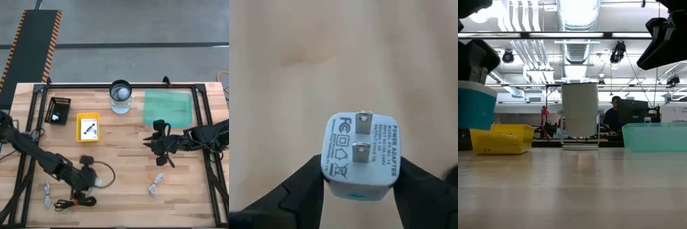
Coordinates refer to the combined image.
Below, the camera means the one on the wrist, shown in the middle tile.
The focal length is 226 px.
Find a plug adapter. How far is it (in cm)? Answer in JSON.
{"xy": [361, 155], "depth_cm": 8.4}
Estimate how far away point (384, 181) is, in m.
0.083
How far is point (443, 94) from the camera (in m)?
0.190
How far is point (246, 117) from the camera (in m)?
0.185
